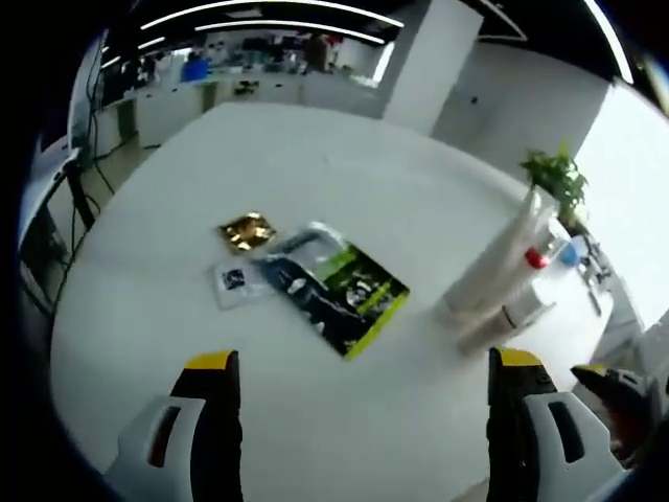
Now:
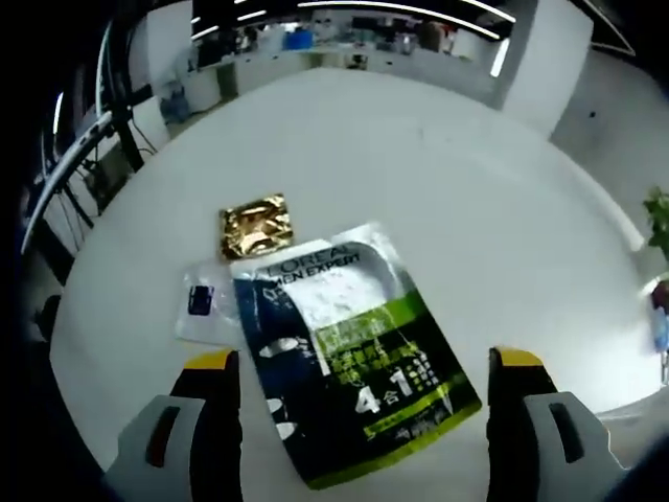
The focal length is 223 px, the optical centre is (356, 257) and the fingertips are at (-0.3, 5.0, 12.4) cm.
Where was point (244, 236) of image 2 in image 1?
[244, 238]
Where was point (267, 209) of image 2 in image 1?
[251, 221]
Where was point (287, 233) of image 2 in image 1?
[272, 232]
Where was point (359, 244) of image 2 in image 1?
[315, 229]
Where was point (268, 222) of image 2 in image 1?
[256, 228]
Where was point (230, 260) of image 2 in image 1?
[242, 252]
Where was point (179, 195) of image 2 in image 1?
[165, 222]
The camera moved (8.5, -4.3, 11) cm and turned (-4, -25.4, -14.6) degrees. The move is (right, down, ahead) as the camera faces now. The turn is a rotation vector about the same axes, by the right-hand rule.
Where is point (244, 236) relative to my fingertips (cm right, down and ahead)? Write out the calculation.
Match in image 1: (244, 238)
Lens distortion: small
Without the rotation = (244, 238) rotated by (4, 25.4, 14.6) degrees = (359, 212)
Shift in x = 359 − 244 = 115 px
Pixels from centre = 359 − 356 = 3 px
Depth = (focal length × move right − pixels from centre × move ahead) ÷ shift = (223 × 8.5 − 3 × 11) ÷ 115 = (1895.5 − 33) ÷ 115 = 1862.5 ÷ 115 = 16.2 cm
Right of the camera ≈ -9.0 cm
Down from the camera ≈ -1.7 cm
From the fingertips = (right, down, depth) − fingertips = (-9.0, -1.7, 16.2) − (-0.3, 5.0, 12.4) = (-8.7, -6.7, 3.8) cm
Would closing now pinch that exact spot? no
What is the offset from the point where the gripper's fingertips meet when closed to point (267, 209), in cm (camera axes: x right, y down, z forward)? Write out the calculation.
Match in image 1: (251, 221)
Lens distortion: small
Without the rotation = (251, 221) rotated by (4, 25.4, 14.6) degrees = (368, 197)
Shift in x = 368 − 267 = 101 px
Pixels from centre = 368 − 356 = 12 px
Depth = (focal length × move right − pixels from centre × move ahead) ÷ shift = (223 × 8.5 − 12 × 11) ÷ 101 = (1895.5 − 132) ÷ 101 = 1763.5 ÷ 101 = 17.5 cm
Right of the camera ≈ -7.6 cm
Down from the camera ≈ -4.1 cm
From the fingertips = (right, down, depth) − fingertips = (-7.6, -4.1, 17.5) − (-0.3, 5.0, 12.4) = (-7.3, -9.1, 5.1) cm
Would closing now pinch that exact spot? no
